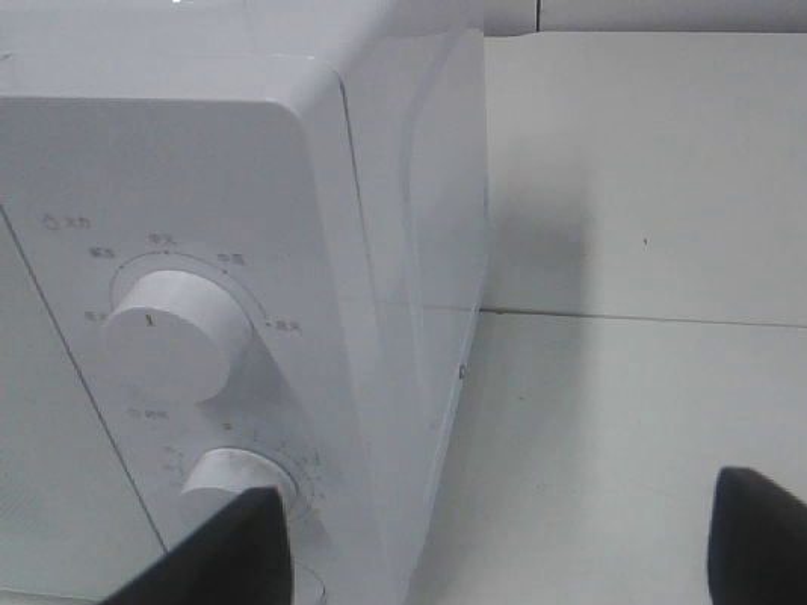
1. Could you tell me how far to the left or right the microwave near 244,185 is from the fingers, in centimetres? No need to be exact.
left: 6 centimetres
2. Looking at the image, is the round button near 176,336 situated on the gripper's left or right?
left
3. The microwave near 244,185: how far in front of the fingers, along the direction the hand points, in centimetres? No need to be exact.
10 centimetres
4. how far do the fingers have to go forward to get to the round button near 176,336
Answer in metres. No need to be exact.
0.10 metres
